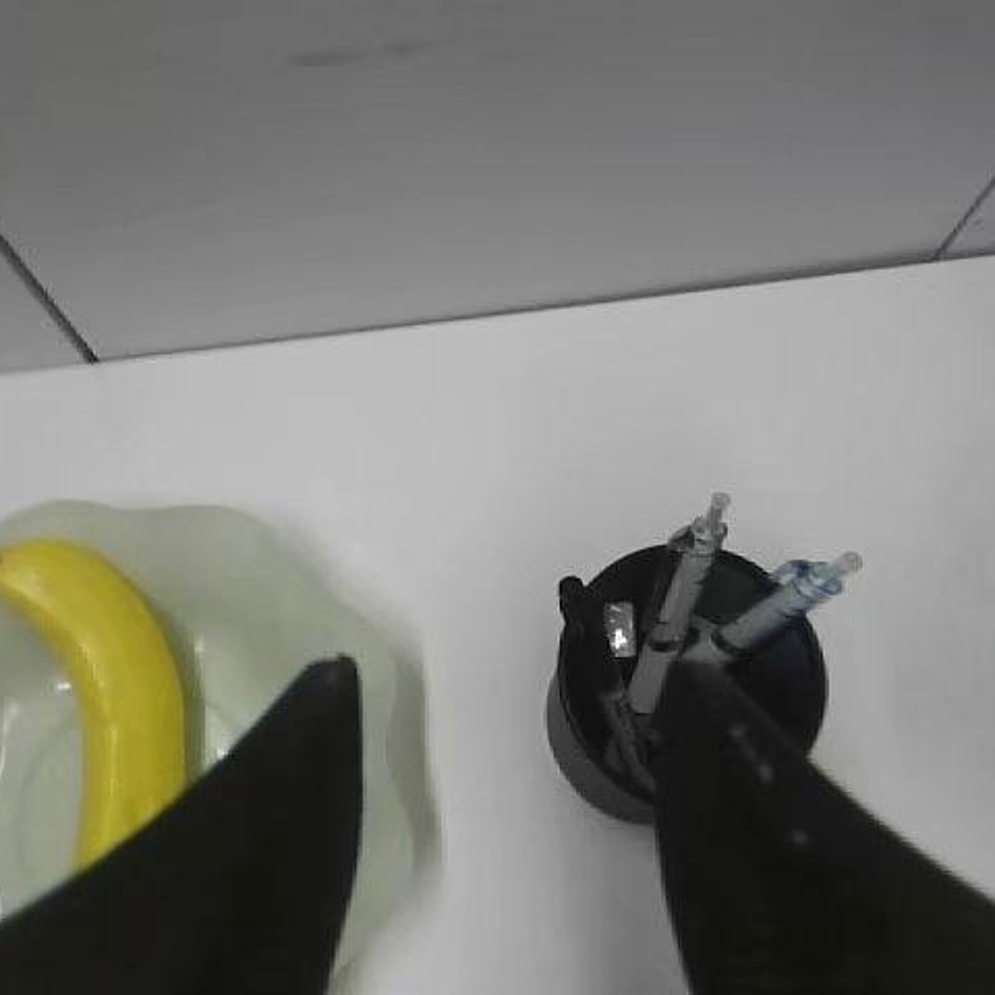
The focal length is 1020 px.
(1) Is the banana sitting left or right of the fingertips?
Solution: Left
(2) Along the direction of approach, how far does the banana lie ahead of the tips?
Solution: 24.1 cm
